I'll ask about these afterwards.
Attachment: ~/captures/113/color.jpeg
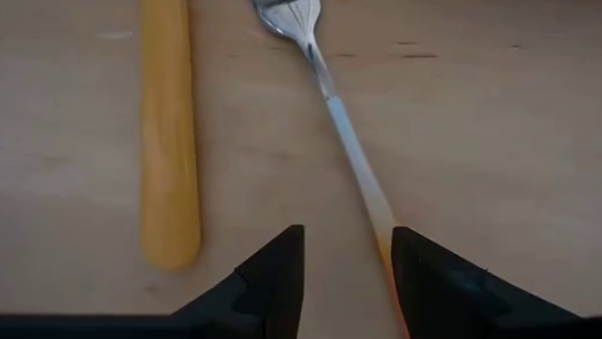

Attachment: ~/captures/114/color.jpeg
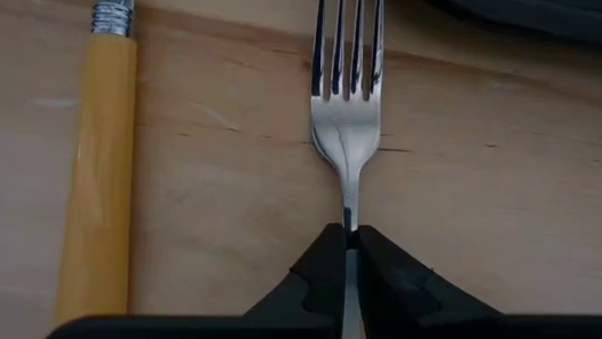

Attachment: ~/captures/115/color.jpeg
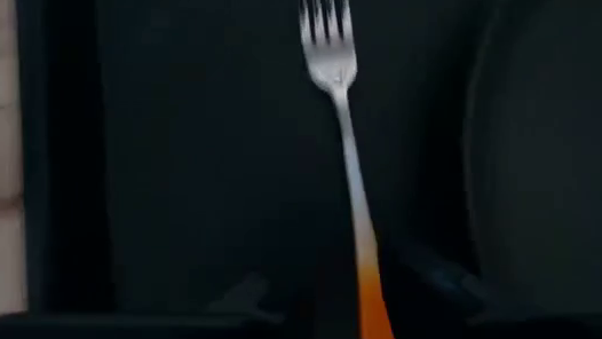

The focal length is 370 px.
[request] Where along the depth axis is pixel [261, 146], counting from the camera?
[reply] 15.5 centimeters
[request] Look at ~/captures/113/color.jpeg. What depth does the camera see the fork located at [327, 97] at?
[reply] 12.0 centimeters
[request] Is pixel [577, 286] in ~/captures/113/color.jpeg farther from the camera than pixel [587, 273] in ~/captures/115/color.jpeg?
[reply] No
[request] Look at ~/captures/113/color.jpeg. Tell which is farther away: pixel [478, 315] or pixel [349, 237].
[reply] Pixel [349, 237]
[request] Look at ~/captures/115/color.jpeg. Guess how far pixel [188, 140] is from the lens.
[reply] 15.4 centimeters
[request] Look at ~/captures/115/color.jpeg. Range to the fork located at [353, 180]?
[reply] 15.3 centimeters
